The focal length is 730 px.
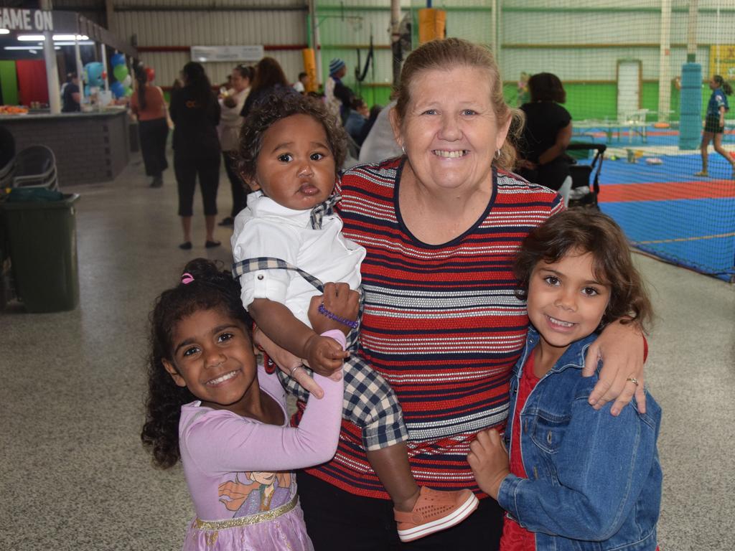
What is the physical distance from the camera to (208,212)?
6.82 metres

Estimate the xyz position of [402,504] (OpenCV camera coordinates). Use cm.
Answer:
(7, 45, 144)

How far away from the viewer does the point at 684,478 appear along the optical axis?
2.77 metres

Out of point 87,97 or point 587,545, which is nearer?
point 587,545

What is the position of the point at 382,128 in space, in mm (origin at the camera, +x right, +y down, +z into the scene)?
(77, -771, 3814)

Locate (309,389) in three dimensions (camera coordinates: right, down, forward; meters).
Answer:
(-0.11, 0.22, 1.40)

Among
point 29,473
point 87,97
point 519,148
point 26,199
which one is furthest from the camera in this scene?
point 87,97

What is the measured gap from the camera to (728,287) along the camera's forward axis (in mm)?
5207

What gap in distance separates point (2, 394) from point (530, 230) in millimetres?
3193

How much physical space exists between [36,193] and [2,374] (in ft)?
5.20

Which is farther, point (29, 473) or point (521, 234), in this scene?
point (29, 473)

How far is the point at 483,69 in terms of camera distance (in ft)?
4.83

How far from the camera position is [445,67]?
1.46m

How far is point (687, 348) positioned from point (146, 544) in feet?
9.89

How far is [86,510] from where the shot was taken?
264 centimetres

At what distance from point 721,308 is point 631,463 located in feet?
12.9

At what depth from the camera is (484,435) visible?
1.45m

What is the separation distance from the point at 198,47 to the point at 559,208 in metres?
25.7

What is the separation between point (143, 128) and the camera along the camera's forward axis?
40.0 feet

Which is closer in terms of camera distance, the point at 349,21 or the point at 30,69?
the point at 30,69

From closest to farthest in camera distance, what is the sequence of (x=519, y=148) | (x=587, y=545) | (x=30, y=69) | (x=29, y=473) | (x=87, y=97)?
1. (x=587, y=545)
2. (x=519, y=148)
3. (x=29, y=473)
4. (x=87, y=97)
5. (x=30, y=69)

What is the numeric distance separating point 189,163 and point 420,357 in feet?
18.7

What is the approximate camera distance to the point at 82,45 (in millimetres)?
17328
